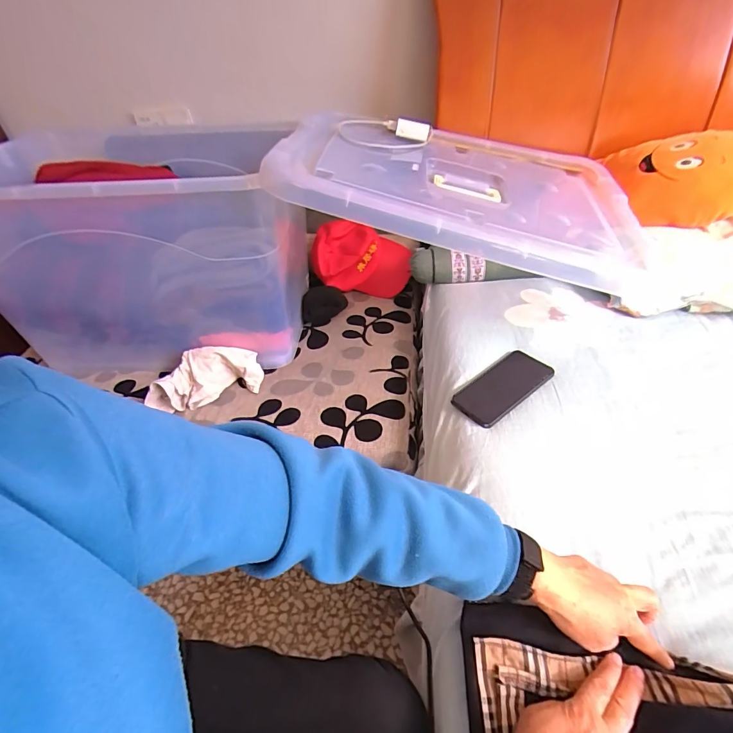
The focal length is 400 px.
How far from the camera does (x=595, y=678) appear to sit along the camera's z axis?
1.186 ft

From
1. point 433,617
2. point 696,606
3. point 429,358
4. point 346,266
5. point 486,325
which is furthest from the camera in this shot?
point 346,266

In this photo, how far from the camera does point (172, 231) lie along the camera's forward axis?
810mm

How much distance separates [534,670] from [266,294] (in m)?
0.677

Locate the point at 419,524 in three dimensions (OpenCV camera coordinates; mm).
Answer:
(45, 135, 338)

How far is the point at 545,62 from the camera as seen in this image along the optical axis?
0.779 metres

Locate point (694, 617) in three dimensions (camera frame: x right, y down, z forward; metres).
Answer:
(0.333, 0.254, 0.402)

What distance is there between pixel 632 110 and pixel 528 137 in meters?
0.211

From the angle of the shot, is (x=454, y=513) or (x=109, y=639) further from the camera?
(x=454, y=513)

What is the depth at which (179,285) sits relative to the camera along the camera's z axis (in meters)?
0.766

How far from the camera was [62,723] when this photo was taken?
0.186m

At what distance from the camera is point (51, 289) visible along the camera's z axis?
2.427 feet

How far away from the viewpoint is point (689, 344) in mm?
668

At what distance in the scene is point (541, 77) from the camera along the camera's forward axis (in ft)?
2.630

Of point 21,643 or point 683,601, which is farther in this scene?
point 683,601

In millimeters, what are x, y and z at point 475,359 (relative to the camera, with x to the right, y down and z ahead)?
(189, -12, 689)

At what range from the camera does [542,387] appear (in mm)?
631

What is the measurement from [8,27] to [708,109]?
175.0cm

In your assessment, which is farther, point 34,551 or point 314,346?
point 314,346

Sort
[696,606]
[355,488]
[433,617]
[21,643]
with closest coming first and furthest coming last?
1. [21,643]
2. [355,488]
3. [696,606]
4. [433,617]

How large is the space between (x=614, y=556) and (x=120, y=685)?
46.9 cm

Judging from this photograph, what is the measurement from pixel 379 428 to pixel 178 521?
487mm

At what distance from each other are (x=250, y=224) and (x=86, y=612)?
71.2 cm
